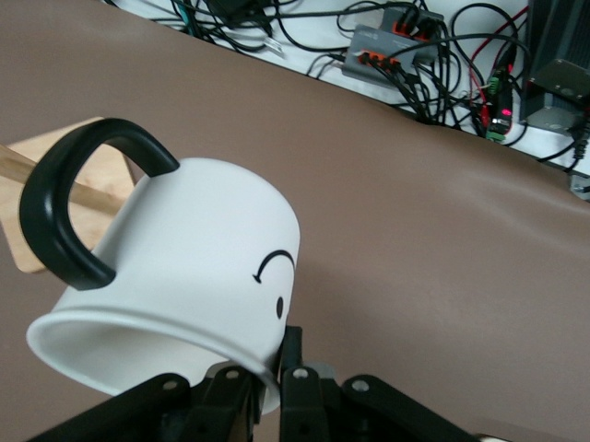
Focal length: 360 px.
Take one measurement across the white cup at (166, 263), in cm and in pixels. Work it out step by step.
Physical size ≈ 9.4 cm
Endpoints: (31, 246), (292, 279)
Size in pixels = √((292 − 31)² + (279 − 246)²) = 263 px
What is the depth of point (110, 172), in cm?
46.1
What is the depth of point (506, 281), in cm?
51.8
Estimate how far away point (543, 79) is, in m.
0.485
